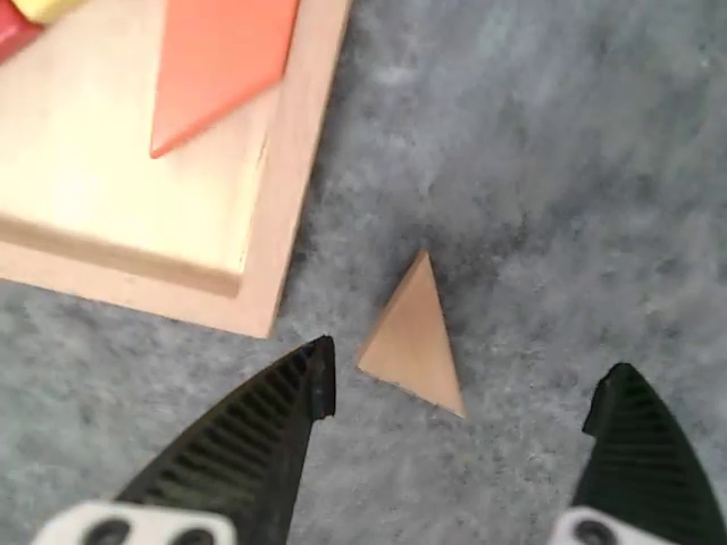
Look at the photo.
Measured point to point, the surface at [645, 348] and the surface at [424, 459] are 7.4 cm apart.
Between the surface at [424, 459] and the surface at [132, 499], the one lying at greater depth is the surface at [424, 459].
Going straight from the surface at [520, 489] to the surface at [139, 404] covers 12.3 cm.
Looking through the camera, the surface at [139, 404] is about 15.6 cm away.
